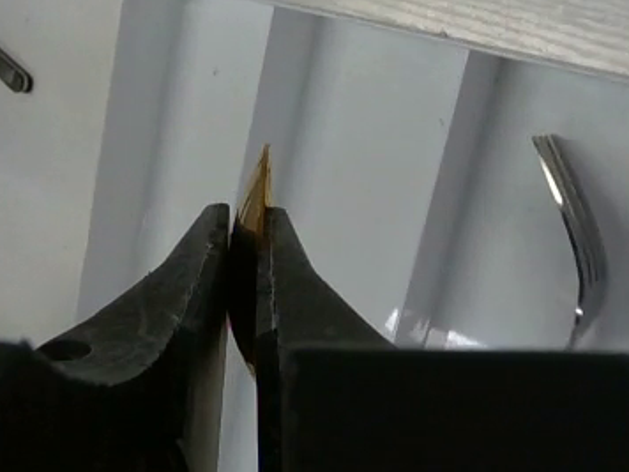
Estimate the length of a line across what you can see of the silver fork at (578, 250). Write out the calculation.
Actual span ≈ 6.2 cm
Endpoints: (557, 137), (592, 319)
Span in the image = √((592 − 557)² + (319 − 137)²) = 185 px
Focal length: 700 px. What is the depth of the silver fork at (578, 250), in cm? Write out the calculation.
Distance = focal length × actual span ÷ span in the image = 700 × 6.2 ÷ 185 = 23.5 cm
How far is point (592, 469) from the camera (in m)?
0.030
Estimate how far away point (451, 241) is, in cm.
26.1
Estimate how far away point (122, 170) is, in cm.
33.7
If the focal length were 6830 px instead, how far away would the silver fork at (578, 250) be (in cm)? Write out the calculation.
Distance = focal length × actual span ÷ span in the image = 6830 × 6.2 ÷ 185 = 228.9 cm
